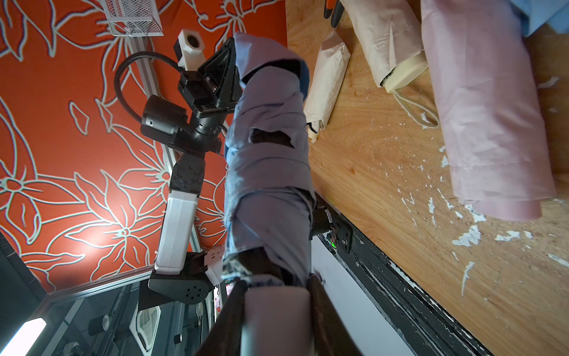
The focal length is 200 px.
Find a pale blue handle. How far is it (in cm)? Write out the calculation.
Location: (274, 318)
Edge pixels: (244, 320), (310, 320)
Apparent span = 310 - 244 = 66 px
True span ≈ 2.4 cm
Distance from the camera = focal length · true span / apparent span = 200 · 2.4 / 66 = 7.3 cm
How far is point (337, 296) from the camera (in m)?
0.59
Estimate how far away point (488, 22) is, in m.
0.15
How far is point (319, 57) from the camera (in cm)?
37.5
